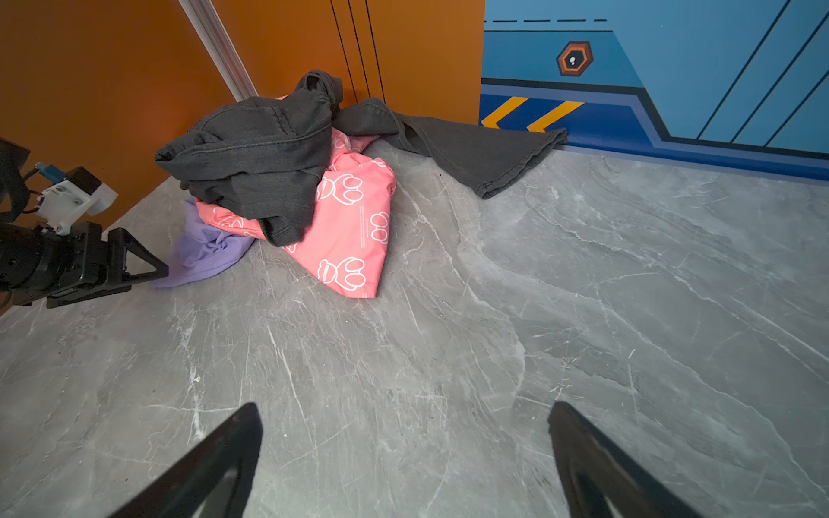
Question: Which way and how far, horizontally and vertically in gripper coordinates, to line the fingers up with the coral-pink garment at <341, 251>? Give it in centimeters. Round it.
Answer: left 8 cm; down 8 cm

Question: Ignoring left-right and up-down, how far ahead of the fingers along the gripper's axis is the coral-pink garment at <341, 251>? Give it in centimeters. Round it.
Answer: 27 cm

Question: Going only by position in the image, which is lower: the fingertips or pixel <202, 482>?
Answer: pixel <202, 482>

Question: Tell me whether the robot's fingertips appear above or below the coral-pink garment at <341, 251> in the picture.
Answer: below

